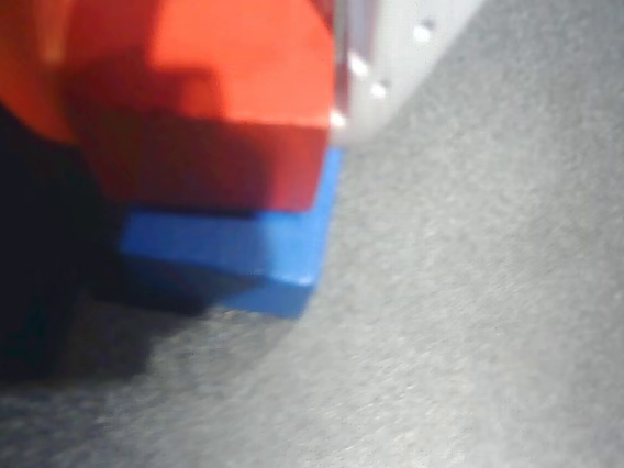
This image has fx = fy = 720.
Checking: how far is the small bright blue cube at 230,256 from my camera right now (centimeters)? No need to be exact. It's 10 centimeters away.
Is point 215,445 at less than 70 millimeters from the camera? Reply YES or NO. NO
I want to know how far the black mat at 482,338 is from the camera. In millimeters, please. About 114 millimeters from the camera.
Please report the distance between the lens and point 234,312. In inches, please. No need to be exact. Looks like 4 inches.
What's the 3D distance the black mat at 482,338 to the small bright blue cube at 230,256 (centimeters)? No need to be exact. roughly 4 centimeters
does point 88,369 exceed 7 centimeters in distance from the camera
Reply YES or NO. YES
